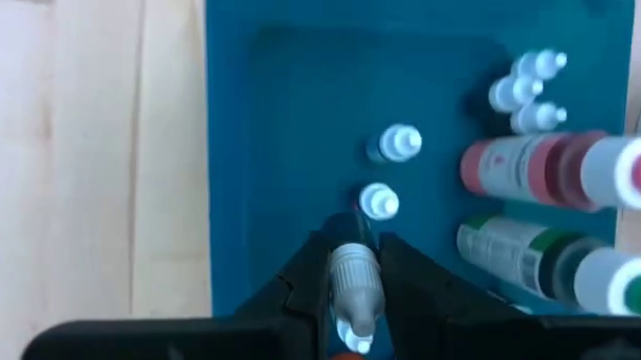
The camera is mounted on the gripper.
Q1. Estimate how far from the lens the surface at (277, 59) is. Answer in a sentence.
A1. From the viewpoint of this photo, the surface at (277, 59) is 19.6 cm away.

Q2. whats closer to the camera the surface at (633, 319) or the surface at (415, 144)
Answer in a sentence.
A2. For the surface at (633, 319) versus the surface at (415, 144), closer to the camera is the surface at (633, 319).

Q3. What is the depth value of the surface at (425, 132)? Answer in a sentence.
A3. The range from the camera to the surface at (425, 132) is 21.2 cm.

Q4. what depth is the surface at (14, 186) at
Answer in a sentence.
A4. The estimated depth of the surface at (14, 186) from the camera is 17.9 cm.

